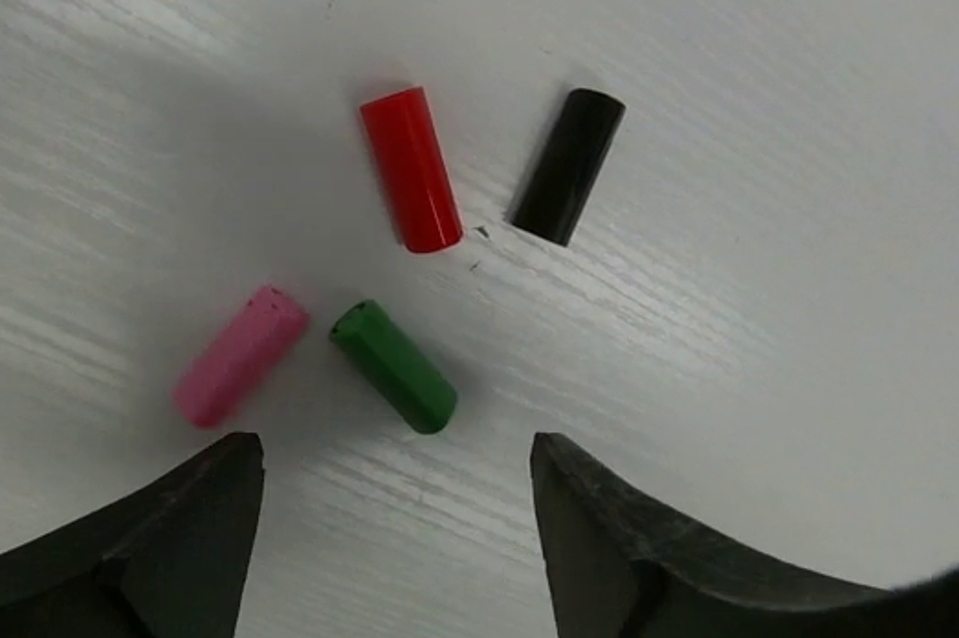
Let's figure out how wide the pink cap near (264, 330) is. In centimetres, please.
Something like 1.2 centimetres.
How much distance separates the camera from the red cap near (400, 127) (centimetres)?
Depth: 13.4 centimetres.
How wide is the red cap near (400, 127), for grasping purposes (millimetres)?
Best guess: 12 millimetres.
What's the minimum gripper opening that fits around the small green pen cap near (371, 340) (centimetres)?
It measures about 1.2 centimetres.
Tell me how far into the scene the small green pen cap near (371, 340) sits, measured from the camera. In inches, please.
Its depth is about 5.8 inches.
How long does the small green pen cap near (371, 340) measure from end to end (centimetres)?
3.1 centimetres or so.
